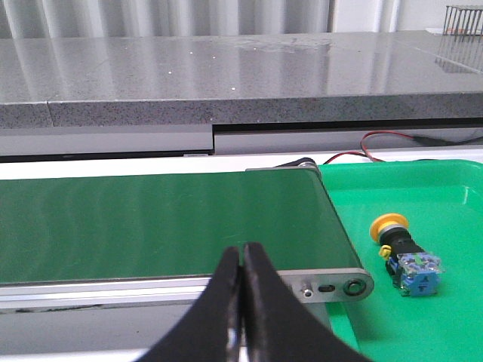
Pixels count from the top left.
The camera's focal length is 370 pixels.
What lateral correction lines the TCP up with the green belt at (159, 227)?
Answer: Left by 7.0 centimeters
If I want the fingers aimed exactly at the green tray at (453, 317), how do I shift them without going forward?
Answer: Right by 16.9 centimeters, then down by 14.6 centimeters
Along the approach direction, how far must the gripper still advance to reach the green tray at (453, 317)?
Answer: About 14.6 centimeters
Sideways, where's the button at (401, 253) compared to the fingertips?
Answer: Right by 13.9 centimeters
